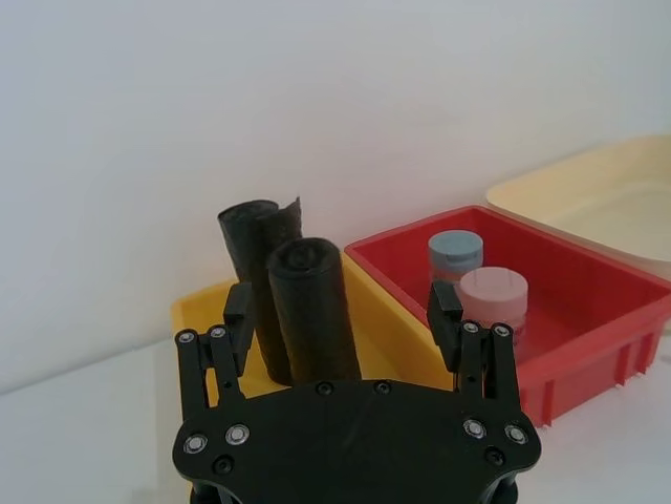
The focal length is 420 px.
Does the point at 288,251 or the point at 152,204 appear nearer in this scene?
the point at 288,251

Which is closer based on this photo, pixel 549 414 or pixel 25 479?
pixel 549 414

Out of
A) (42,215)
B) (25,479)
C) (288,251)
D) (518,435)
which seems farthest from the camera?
(42,215)

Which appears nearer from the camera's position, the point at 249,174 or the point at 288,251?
the point at 288,251

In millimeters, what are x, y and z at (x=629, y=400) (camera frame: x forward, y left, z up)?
(304, -218, -107)

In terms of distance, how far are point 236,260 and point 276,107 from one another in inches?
7.44

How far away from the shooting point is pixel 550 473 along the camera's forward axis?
26.5cm

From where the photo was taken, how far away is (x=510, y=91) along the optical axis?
53.6cm

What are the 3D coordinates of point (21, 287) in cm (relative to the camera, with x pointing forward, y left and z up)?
(39.6, 30.4, -2.9)

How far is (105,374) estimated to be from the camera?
1.404ft

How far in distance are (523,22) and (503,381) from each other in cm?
53.5

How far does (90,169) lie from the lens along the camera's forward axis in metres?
0.381

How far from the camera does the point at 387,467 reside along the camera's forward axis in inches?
3.66

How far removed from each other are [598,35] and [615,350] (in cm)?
50.4

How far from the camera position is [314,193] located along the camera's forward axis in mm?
475

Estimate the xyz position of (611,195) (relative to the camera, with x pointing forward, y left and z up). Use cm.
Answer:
(60.6, -40.8, 9.0)

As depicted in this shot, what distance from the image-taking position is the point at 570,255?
1.223 ft

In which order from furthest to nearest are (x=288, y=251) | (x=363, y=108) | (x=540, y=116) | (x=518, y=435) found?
1. (x=540, y=116)
2. (x=363, y=108)
3. (x=288, y=251)
4. (x=518, y=435)

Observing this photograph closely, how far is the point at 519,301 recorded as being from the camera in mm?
303

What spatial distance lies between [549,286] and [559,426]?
0.507 ft

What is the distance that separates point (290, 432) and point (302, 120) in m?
0.389

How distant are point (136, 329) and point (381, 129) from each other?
356mm

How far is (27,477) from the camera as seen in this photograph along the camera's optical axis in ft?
1.075
